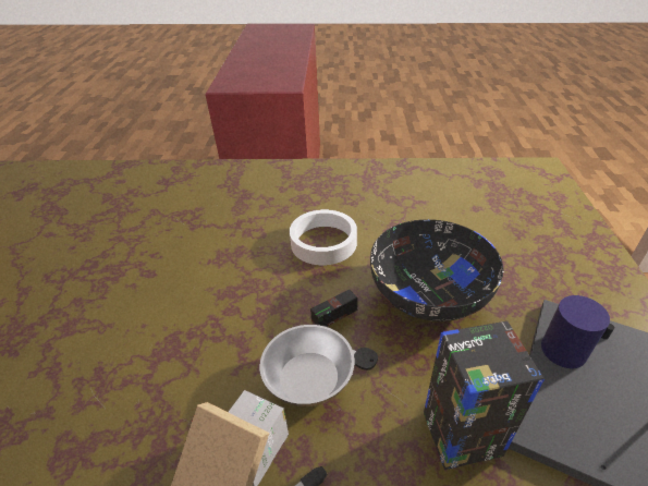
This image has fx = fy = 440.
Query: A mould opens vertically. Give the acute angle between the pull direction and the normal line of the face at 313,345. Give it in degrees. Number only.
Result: 55
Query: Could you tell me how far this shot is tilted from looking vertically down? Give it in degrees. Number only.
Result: 51
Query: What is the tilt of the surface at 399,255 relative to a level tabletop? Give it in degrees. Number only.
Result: 43
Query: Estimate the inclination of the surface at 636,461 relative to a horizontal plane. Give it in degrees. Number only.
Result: 0
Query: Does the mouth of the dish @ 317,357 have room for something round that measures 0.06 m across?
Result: yes
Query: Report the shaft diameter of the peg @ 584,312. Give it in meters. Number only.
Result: 0.05
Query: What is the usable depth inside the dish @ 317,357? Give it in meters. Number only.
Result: 0.03
